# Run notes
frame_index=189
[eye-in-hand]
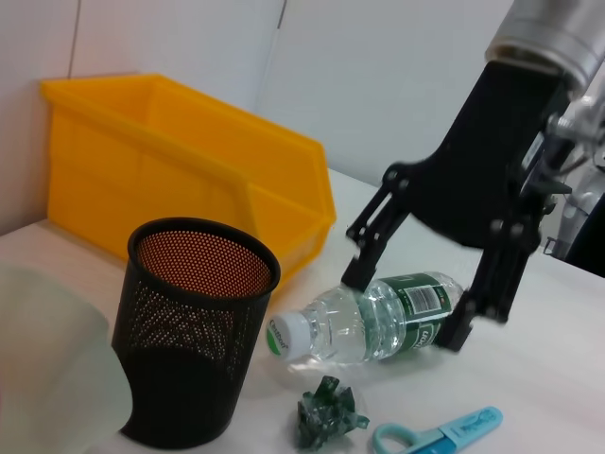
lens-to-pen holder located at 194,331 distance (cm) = 28.9
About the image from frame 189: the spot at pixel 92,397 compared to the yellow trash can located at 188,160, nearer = spot at pixel 92,397
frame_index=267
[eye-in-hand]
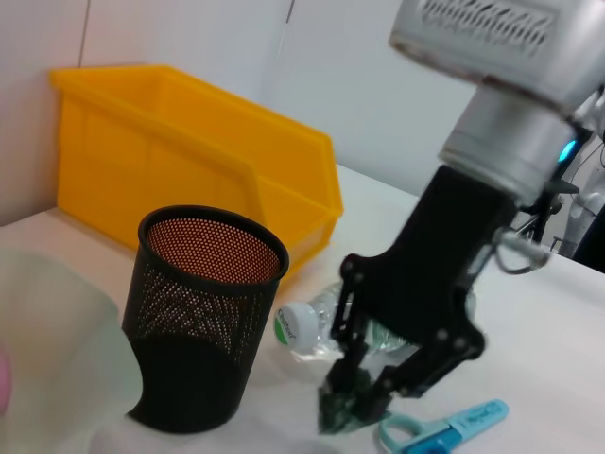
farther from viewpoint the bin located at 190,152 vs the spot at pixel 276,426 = bin located at 190,152
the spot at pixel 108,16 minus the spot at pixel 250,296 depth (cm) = 18.5
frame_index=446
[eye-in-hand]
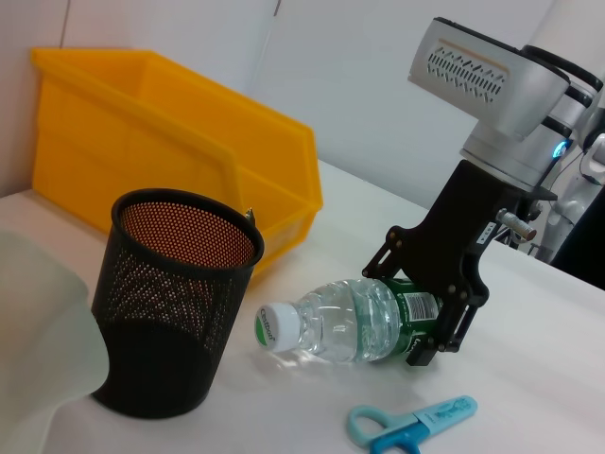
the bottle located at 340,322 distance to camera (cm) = 40.0
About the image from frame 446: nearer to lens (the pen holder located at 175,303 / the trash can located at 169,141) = pen holder
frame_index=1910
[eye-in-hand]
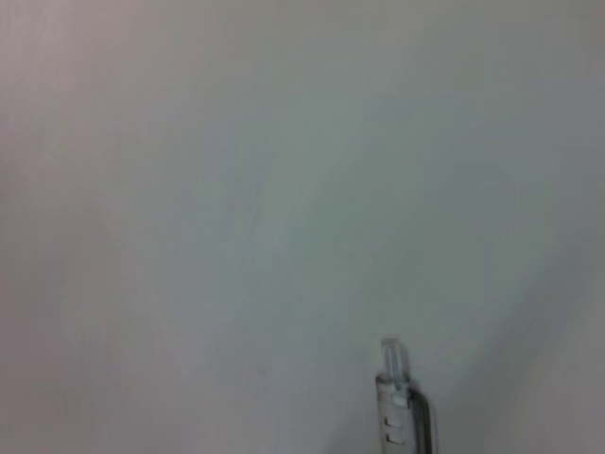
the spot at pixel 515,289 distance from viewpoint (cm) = 18.9
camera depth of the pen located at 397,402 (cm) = 19.1
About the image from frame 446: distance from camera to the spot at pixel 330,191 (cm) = 74.0
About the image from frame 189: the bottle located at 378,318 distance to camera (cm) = 41.8
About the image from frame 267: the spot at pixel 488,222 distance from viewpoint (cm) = 26.6
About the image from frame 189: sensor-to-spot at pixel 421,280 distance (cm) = 46.3
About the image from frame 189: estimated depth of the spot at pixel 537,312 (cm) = 60.9
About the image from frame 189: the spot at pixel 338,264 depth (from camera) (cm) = 57.6
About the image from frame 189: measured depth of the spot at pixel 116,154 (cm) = 43.1
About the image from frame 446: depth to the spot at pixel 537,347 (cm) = 55.6
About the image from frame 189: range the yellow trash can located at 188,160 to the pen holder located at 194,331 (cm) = 15.3
